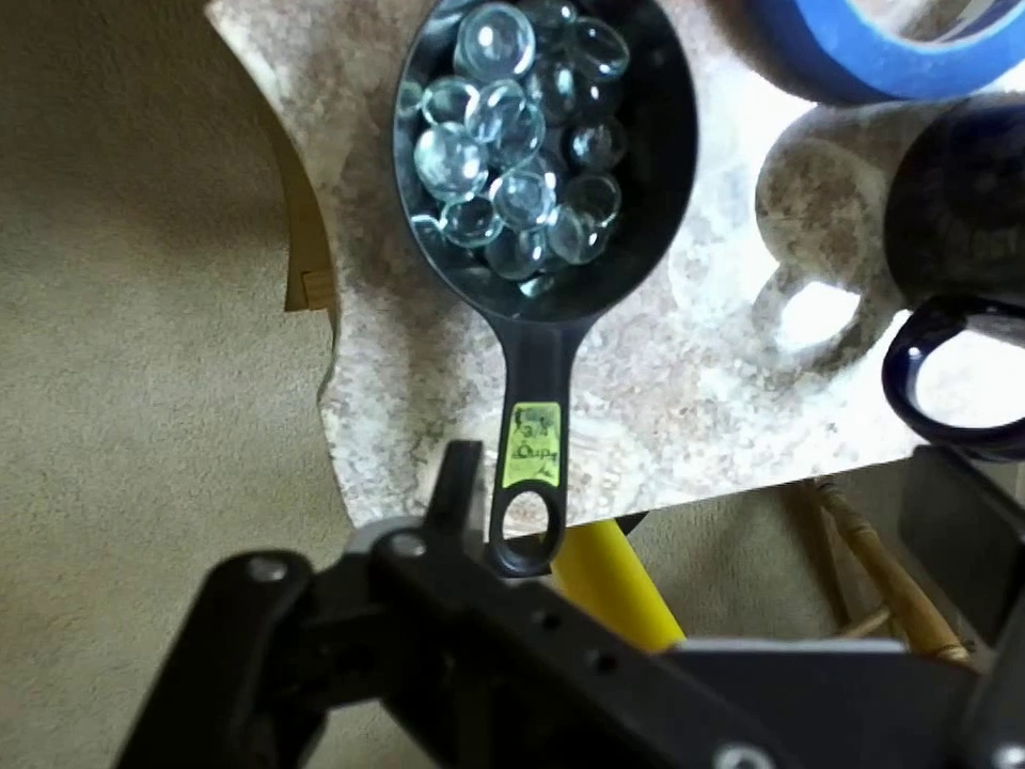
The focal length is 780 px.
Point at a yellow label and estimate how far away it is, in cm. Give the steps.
Location: (531, 443)
Opposite edges: (506, 445), (561, 445)
Size in pixels = 561 − 506 = 55 px
Physical size ≈ 1.6 cm
Distance = focal length × physical size ÷ size in pixels = 780 × 1.6 ÷ 55 = 22.7 cm
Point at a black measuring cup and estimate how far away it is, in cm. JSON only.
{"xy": [650, 202], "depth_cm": 22.9}
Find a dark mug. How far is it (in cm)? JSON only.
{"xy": [1019, 215], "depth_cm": 21.5}
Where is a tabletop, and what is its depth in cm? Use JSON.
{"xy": [687, 437], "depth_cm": 28.0}
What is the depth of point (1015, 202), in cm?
21.6
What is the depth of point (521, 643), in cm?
8.7
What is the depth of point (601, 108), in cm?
22.9
